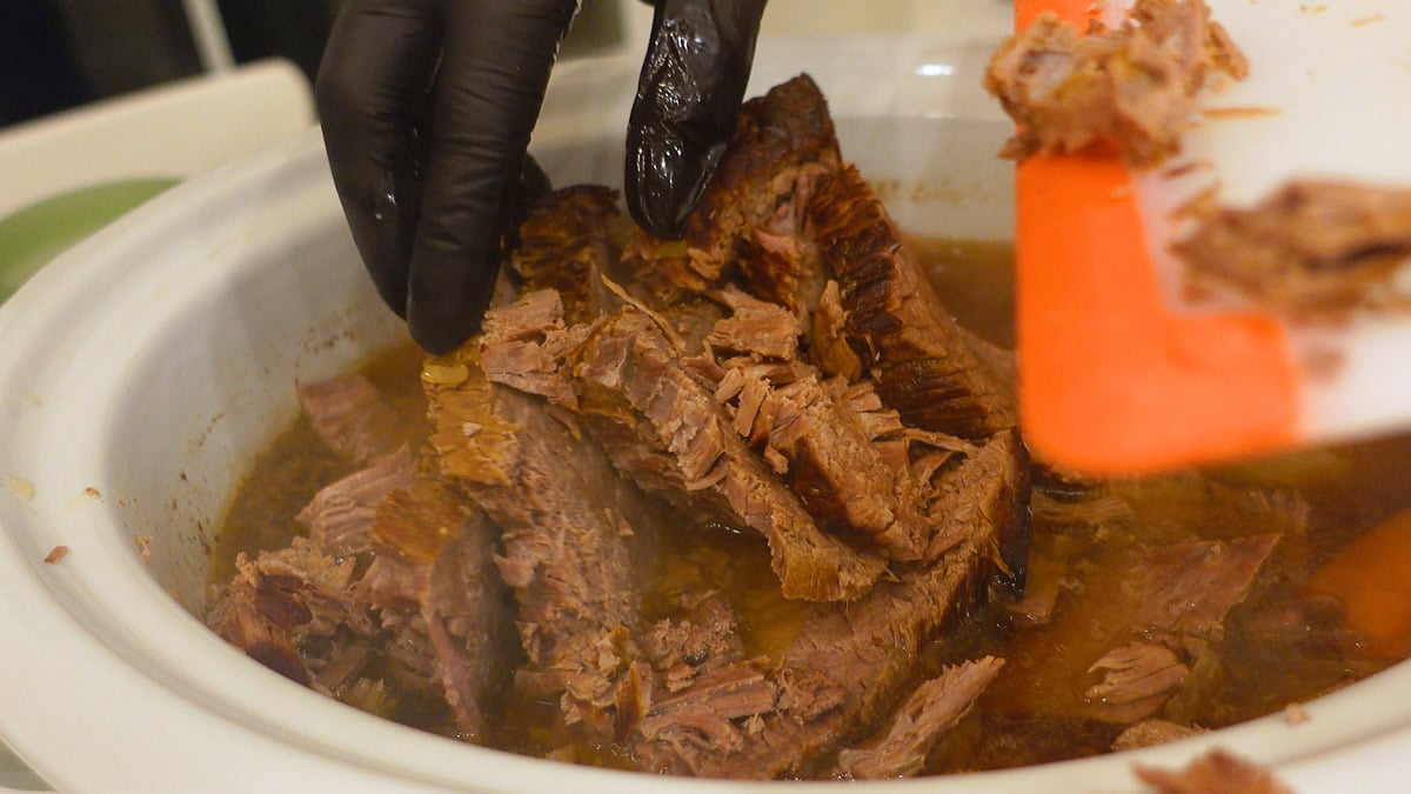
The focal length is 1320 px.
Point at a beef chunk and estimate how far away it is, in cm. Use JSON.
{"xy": [842, 652], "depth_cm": 26.9}
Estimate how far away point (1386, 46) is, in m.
0.257
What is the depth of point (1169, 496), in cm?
31.0
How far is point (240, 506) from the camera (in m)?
0.333
